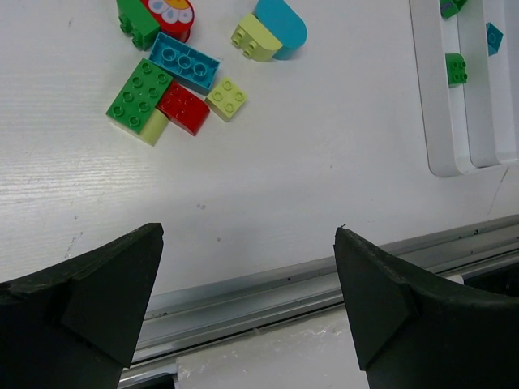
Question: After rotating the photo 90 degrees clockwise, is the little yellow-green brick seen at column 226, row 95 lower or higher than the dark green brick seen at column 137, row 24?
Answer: lower

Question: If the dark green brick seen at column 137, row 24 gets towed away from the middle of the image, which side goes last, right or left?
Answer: right

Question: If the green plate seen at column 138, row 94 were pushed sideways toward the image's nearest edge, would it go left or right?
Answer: left

